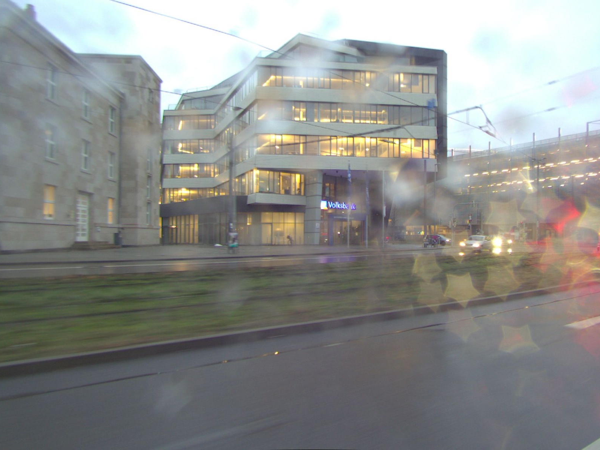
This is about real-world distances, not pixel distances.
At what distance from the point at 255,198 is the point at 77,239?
18848 mm

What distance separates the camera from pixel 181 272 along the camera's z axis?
12.8 m

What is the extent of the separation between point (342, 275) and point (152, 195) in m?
28.2

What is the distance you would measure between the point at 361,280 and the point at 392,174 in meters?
38.5

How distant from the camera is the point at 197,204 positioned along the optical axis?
47.5 m

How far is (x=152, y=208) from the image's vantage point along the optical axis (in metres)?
34.9

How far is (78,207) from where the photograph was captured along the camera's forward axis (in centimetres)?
2650

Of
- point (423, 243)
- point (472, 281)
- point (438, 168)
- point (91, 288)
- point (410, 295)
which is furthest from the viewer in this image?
point (438, 168)

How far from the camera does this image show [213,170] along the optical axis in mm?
58126

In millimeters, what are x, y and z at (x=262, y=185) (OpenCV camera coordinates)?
(-4167, -4324, 41836)

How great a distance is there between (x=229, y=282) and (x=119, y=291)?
108 inches

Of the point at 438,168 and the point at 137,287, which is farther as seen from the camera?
the point at 438,168

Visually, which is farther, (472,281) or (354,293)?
(472,281)

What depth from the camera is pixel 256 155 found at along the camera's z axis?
1610 inches

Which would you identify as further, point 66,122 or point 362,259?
point 66,122

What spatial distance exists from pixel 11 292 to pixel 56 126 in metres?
19.2

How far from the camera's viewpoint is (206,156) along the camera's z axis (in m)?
58.0

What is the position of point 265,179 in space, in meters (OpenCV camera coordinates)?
(-3.97, -5.13, 43.31)

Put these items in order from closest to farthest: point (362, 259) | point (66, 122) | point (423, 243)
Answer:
point (362, 259) → point (66, 122) → point (423, 243)

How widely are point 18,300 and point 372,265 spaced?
37.5 ft

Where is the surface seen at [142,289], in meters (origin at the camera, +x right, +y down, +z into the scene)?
(-3.61, 1.42, 8.65)

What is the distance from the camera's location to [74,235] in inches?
998

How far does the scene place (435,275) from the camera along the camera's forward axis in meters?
11.6
